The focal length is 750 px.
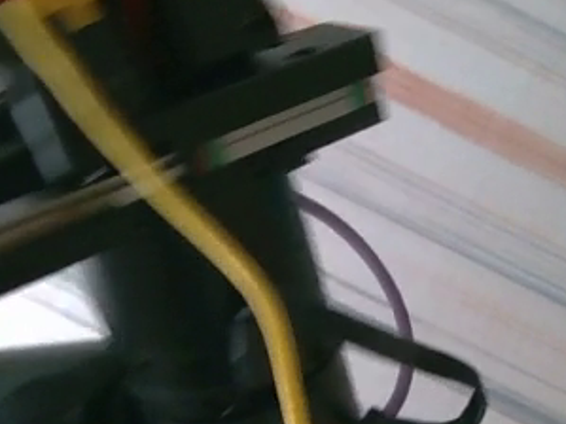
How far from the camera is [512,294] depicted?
26.57 inches

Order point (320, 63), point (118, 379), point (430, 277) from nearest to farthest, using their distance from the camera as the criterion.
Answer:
point (320, 63) < point (118, 379) < point (430, 277)

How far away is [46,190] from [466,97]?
2.017 ft

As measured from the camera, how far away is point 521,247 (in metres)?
0.683

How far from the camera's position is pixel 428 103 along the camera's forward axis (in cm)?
71.4

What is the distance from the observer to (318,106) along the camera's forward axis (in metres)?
0.157

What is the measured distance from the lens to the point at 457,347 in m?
0.668

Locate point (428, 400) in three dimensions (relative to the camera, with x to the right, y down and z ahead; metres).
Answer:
(0.133, 0.172, 0.660)

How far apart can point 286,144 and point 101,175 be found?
0.121ft

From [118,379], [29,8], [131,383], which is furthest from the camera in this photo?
[118,379]

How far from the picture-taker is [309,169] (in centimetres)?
70.8

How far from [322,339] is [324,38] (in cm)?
7.1

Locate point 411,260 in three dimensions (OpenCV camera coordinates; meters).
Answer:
(0.120, 0.045, 0.687)

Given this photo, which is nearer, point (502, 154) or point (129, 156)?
point (129, 156)

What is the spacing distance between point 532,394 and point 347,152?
285mm

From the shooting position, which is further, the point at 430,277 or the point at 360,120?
the point at 430,277

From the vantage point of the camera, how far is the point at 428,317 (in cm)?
67.5

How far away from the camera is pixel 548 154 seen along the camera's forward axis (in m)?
0.698

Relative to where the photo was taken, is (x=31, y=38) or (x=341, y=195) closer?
(x=31, y=38)

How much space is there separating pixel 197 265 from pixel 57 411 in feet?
0.236

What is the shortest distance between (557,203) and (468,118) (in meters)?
0.117

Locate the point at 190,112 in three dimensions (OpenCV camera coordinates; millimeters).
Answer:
(-17, -18, 145)

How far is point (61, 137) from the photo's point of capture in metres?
0.138
